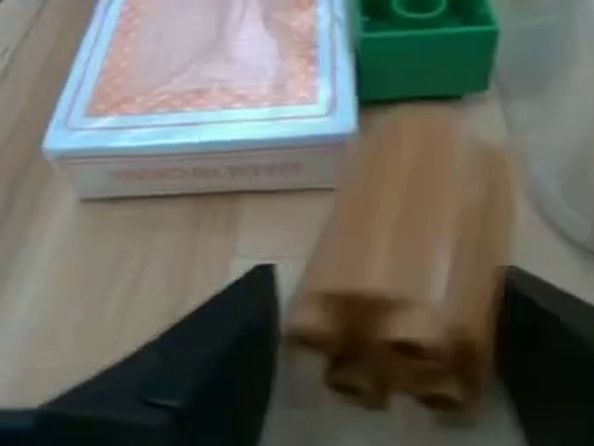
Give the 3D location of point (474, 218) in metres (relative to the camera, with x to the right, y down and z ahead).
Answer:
(0.032, -0.001, 0.100)

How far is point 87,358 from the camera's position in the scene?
0.115 metres

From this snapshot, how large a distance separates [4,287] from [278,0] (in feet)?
0.302

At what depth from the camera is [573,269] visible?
0.370 ft

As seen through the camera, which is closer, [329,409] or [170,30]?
[329,409]

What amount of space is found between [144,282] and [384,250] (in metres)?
0.055

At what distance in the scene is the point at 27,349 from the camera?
0.385ft

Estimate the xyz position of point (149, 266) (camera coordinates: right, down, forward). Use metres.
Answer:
(-0.031, 0.009, 0.125)

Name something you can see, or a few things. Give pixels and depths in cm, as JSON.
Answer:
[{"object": "tan brick", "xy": [405, 268], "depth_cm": 9.1}, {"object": "green brick", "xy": [423, 25], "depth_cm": 13.1}]

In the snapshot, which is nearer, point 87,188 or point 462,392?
point 462,392

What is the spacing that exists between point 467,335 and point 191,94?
3.08 inches

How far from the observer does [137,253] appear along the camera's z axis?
0.127m

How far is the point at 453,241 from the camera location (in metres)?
0.095

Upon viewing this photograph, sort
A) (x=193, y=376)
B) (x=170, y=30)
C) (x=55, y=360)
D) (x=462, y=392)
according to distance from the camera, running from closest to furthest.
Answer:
(x=193, y=376) → (x=462, y=392) → (x=55, y=360) → (x=170, y=30)

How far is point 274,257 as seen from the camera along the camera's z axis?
0.123m

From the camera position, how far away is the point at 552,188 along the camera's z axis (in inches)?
4.90

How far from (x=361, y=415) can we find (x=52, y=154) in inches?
3.26

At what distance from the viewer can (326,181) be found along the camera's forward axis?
0.126 meters
